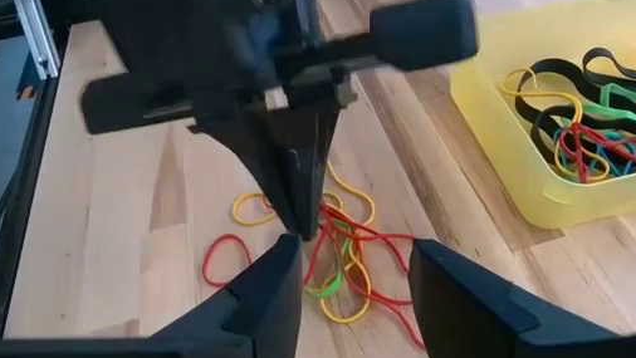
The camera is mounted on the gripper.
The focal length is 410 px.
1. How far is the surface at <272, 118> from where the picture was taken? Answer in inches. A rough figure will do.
Roughly 8 in.
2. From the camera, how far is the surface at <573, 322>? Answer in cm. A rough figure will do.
Close to 6 cm.
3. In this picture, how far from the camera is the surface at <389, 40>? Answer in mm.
It's roughly 173 mm from the lens.
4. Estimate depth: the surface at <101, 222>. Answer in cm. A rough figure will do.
Approximately 33 cm.
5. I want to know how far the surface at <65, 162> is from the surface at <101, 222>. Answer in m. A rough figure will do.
Straight line: 0.09 m.
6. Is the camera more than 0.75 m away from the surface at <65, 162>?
No
